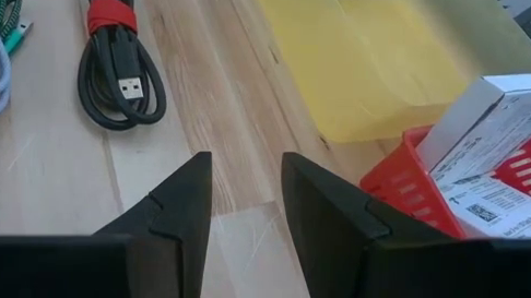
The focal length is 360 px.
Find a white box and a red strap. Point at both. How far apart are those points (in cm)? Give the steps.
White box: pixel (508, 105), depth: about 18.5 cm
Red strap: pixel (109, 12), depth: about 20.0 cm
Difference across the image: about 22.0 cm
Depth difference = 20.0 - 18.5 = 1.5 cm
Distance = sqrt(difference across the image^2 + depth difference^2) = sqrt(22.0^2 + 1.5^2) = 22.1 cm
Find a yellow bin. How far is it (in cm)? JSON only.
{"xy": [393, 26], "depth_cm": 38.6}
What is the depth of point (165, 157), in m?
0.197
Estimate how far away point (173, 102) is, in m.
0.218
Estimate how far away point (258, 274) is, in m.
0.183
